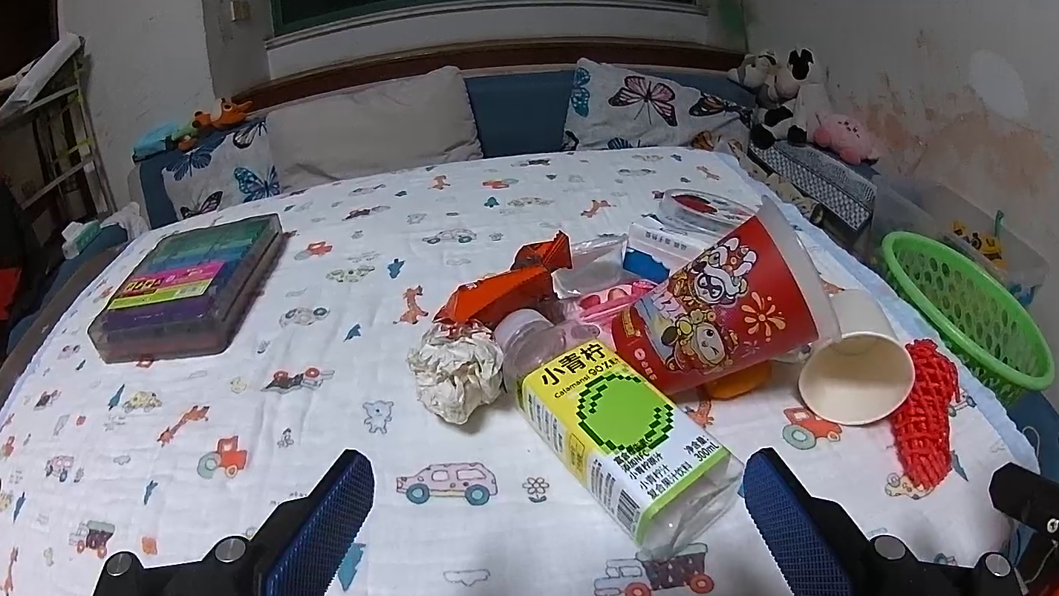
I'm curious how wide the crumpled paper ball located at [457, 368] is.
About 0.056 m
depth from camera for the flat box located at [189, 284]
About 0.328 m
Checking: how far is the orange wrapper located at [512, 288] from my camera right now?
About 0.267 m
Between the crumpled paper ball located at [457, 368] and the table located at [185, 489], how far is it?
About 0.206 m
